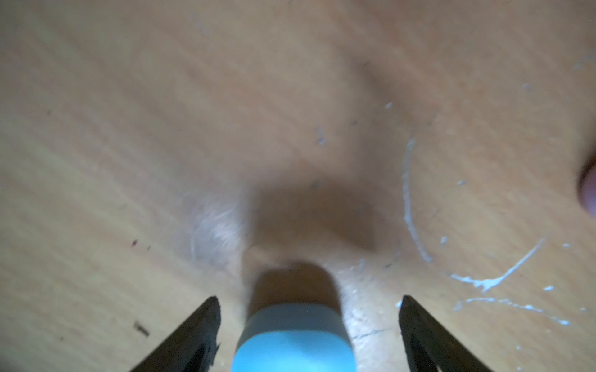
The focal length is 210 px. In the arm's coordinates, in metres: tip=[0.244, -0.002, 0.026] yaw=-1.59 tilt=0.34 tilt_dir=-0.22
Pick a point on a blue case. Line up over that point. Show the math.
Blue case: at (292, 341)
Spot straight below the gripper: (302, 279)
Gap right in the image: about -0.006 m
Gap up in the image: about -0.014 m
Image right, in the arm's axes = (cos(yaw), sin(yaw)) = (cos(-1.59), sin(-1.59)) = (-0.019, -1.000)
Image up, in the arm's axes = (-sin(yaw), cos(yaw)) = (1.000, -0.019)
Move = gap right * image right + gap up * image up = -0.006 * (-0.019, -1.000) + (-0.014) * (1.000, -0.019) = (-0.014, 0.006) m
New position = tip + move = (0.244, -0.002) + (-0.014, 0.006) = (0.230, 0.004) m
Length of the move = sqrt((-0.014)^2 + 0.006^2) = 0.015 m
Lined up before the move (within 0.02 m)? 0.015 < 0.02, so yes
